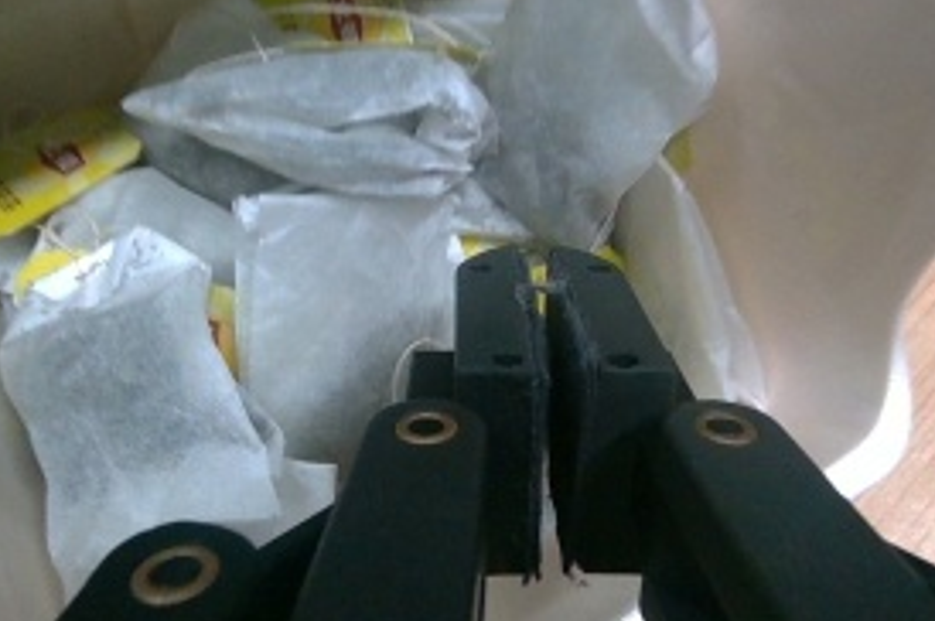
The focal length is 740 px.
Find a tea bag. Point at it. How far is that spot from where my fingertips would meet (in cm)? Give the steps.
Where the fingertips would meet: pixel (527, 336), depth ≈ 11.4 cm
Tea bag: pixel (602, 66), depth ≈ 12.2 cm
Ahead = object depth - fingertip depth = 12.2 - 11.4 = 0.8 cm
Right of the fingertips ≈ 1.3 cm
Down from the fingertips ≈ -4.4 cm
Total distance = √(ahead² + right² + down²) = √(0.8² + 1.3² + (-4.4)²) = 4.7 cm
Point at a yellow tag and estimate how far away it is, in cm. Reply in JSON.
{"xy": [35, 168], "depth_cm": 13.6}
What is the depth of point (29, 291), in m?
0.12
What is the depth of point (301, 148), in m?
0.11
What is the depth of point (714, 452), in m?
0.07
